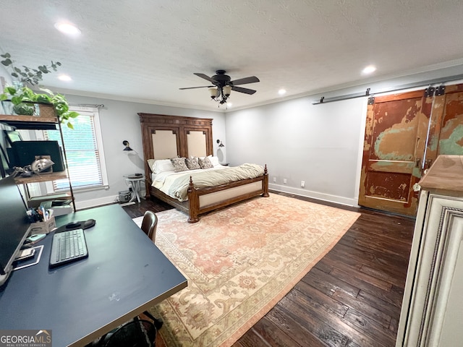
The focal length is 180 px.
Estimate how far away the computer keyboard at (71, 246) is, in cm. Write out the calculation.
Edges: (49, 257), (87, 250)
True size ≈ 23.5 cm
Size in pixels = √((87 - 49)² + (257 - 250)²) = 39 px
Depth = focal length × true size / size in pixels = 180 × 23.5 / 39 = 108.5 cm
